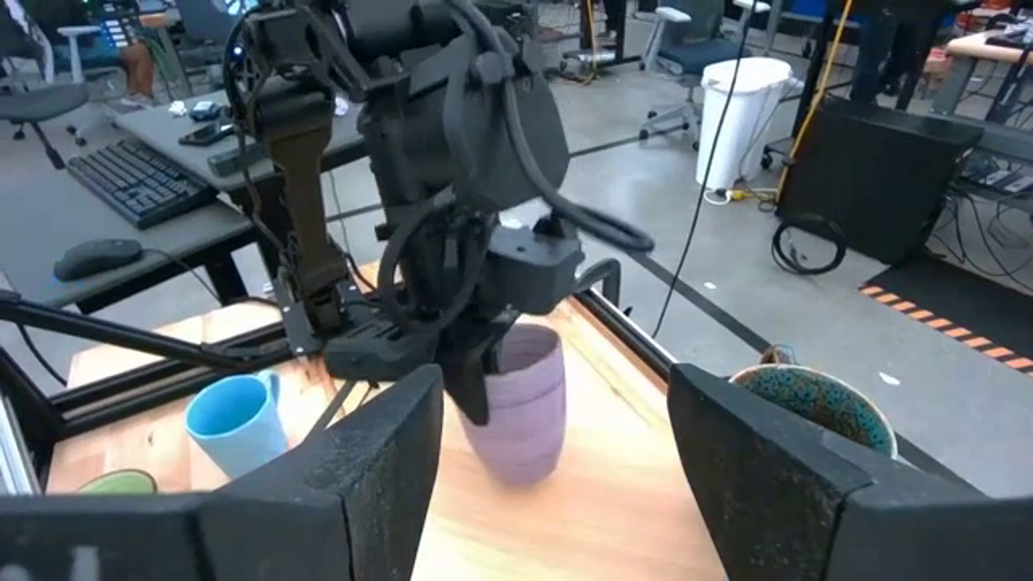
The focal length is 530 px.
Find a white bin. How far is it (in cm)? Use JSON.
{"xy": [765, 73], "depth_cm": 270.7}
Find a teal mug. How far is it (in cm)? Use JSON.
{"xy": [794, 386], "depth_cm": 36.4}
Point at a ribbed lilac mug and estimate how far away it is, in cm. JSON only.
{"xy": [518, 444], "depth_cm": 37.5}
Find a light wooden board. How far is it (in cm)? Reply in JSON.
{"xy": [604, 525], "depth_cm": 39.5}
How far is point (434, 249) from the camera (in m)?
0.308
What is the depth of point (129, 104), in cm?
378.4
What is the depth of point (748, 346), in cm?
196.5
